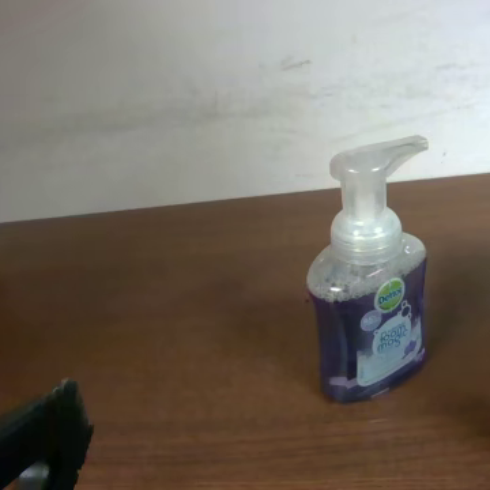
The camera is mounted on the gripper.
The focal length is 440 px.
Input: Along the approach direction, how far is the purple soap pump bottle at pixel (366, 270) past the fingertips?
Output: 15.3cm
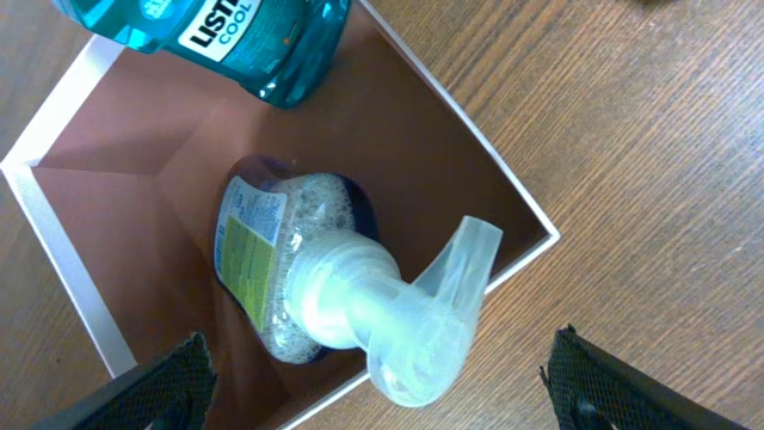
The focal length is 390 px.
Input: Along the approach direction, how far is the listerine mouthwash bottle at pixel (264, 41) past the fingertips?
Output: 13.0cm
